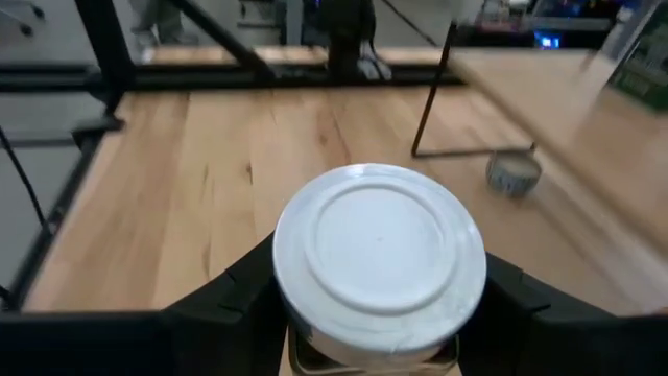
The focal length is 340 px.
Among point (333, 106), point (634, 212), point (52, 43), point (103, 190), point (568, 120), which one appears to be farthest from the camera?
point (52, 43)

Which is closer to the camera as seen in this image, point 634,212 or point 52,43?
point 634,212

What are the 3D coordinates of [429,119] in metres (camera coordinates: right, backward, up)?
(0.159, -0.552, 0.106)

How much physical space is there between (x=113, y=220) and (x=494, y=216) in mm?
422

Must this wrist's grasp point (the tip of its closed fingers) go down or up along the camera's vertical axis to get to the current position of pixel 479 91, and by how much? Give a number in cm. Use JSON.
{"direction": "up", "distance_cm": 10.8}

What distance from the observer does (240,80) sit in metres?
0.555

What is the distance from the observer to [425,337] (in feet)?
0.205

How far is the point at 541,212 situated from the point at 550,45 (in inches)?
121.51

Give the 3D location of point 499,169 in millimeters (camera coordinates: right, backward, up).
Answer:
(212, -427, 19)

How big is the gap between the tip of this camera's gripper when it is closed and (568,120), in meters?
0.254

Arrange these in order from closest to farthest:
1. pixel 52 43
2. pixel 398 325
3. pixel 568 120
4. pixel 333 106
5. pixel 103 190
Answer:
pixel 398 325 → pixel 568 120 → pixel 103 190 → pixel 333 106 → pixel 52 43

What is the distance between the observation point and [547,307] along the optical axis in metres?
0.058

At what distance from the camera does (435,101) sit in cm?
59.9

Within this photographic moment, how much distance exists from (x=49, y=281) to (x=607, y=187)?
0.432m

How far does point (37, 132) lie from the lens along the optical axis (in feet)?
1.466

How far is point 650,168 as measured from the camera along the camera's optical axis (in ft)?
0.755

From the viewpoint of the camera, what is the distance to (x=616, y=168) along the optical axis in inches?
8.92

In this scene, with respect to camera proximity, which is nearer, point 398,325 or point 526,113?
point 398,325

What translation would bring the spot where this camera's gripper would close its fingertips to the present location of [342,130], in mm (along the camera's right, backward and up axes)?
(5, -395, 100)

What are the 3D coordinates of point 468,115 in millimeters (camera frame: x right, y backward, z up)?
(231, -573, 118)

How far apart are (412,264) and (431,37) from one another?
10.486 ft

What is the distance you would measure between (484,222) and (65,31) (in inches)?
117.46

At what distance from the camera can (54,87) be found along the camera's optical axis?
50.1cm

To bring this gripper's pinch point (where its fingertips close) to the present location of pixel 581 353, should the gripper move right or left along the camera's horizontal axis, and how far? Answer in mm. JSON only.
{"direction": "right", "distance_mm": 26}

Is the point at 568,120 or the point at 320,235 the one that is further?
the point at 568,120

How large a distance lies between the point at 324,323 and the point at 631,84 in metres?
0.389

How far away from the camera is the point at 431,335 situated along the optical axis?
0.206 feet
